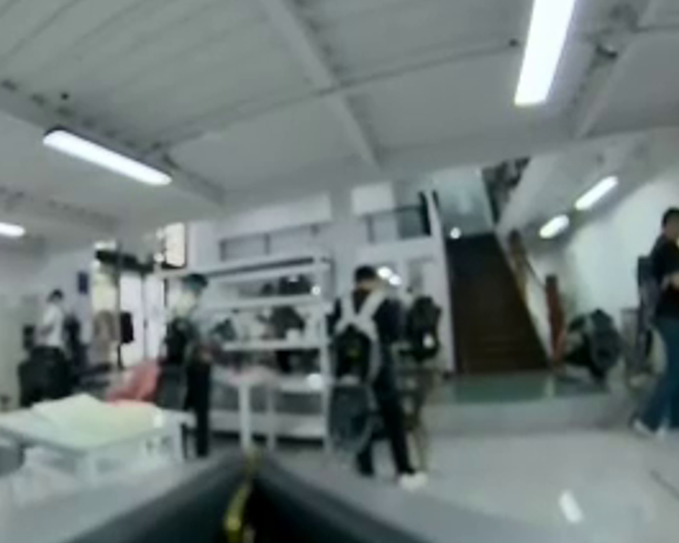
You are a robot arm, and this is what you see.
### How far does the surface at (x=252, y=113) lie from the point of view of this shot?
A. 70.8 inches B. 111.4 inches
B

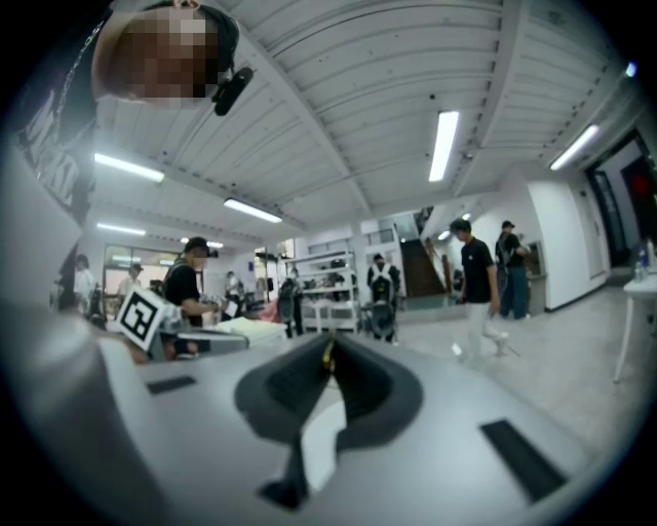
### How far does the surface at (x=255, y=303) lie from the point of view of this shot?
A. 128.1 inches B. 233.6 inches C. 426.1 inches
B

